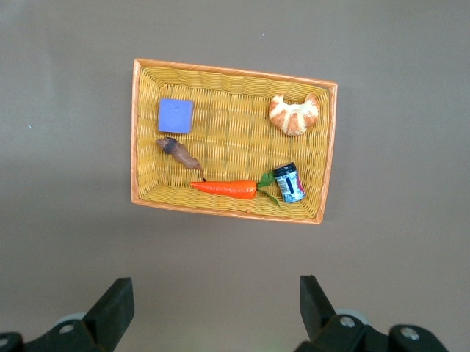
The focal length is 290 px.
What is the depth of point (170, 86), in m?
0.59
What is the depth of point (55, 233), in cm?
64.6
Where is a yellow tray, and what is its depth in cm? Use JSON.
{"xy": [137, 132], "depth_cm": 54.9}
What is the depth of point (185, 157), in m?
0.57
